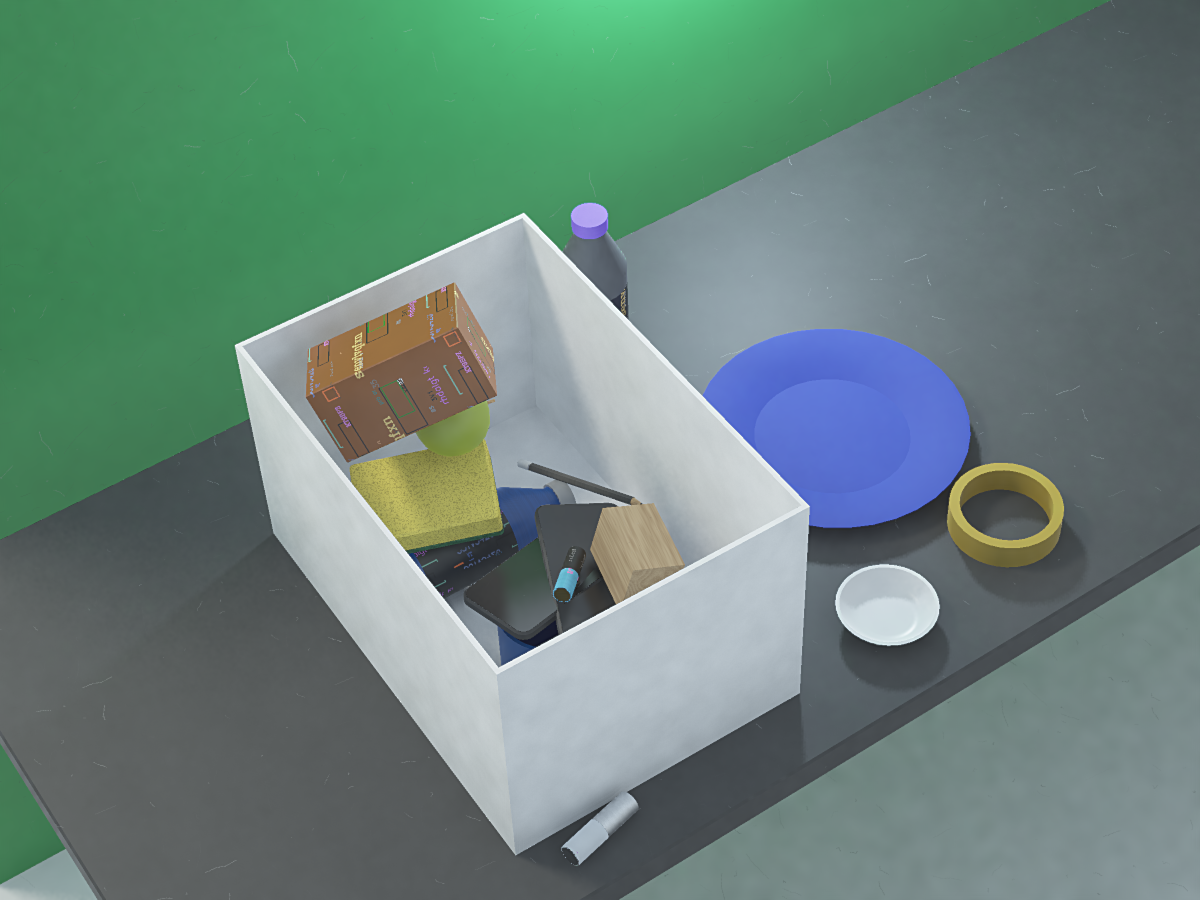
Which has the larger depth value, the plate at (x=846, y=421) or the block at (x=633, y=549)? the plate
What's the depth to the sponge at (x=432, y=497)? 1.8 m
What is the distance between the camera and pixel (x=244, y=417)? 2.2 m
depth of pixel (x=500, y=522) 1.8 m
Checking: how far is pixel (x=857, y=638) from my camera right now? 1.8 m
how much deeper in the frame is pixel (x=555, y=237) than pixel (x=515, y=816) 0.6 m
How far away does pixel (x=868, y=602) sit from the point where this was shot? 1.9 m
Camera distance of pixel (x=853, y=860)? 2.4 m
